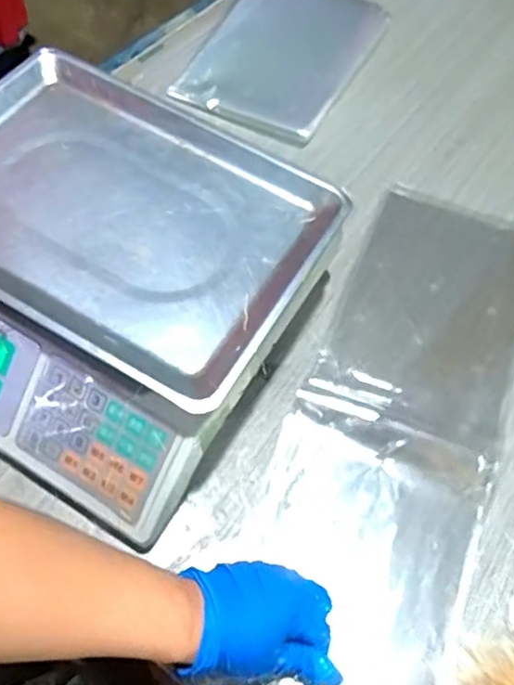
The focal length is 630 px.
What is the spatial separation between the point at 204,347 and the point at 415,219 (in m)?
0.350

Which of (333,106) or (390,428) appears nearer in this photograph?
(390,428)

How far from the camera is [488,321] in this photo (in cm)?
63.7

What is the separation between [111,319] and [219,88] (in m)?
0.425

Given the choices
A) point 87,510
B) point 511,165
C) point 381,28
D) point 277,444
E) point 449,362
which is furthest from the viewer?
point 381,28

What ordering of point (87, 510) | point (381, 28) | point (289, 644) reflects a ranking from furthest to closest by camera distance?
point (381, 28) → point (87, 510) → point (289, 644)

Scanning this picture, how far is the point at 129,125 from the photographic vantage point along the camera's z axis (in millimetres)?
566

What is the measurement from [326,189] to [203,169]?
0.368ft

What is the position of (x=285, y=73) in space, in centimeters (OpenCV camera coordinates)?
(3.7, -34.9, 79.7)

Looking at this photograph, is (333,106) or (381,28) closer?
(333,106)

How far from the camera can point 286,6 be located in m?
0.876

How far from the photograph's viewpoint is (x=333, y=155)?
0.736m

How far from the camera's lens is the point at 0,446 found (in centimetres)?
50.9

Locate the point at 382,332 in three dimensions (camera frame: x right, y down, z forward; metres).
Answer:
(0.125, -0.010, 0.626)

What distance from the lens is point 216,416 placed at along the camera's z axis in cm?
47.6

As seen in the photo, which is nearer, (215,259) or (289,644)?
(289,644)

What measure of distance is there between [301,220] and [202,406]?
0.638 feet

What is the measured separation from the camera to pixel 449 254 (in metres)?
0.674

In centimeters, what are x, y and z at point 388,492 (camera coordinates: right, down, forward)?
(11.1, 12.7, 54.4)

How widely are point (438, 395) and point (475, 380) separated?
4.2 centimetres

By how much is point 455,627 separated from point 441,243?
0.379 metres

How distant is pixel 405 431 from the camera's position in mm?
571

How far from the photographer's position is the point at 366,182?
0.717m
